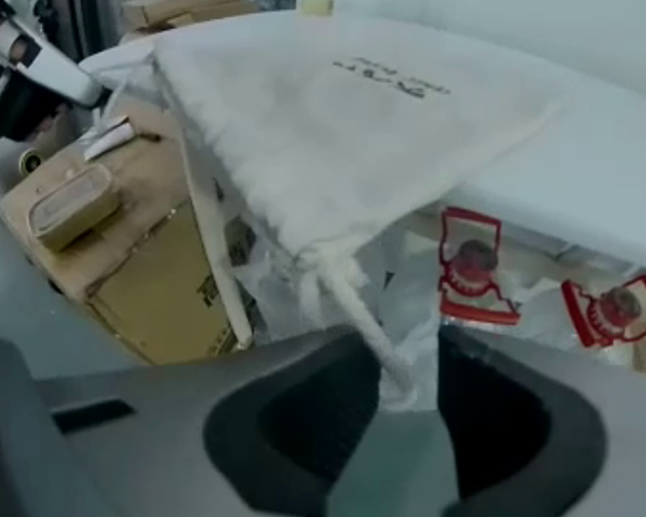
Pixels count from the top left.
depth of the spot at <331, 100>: 16.2 centimeters.
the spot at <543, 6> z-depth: 34.5 centimeters.
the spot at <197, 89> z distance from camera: 16.2 centimeters.
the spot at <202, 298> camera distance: 64.5 centimeters.
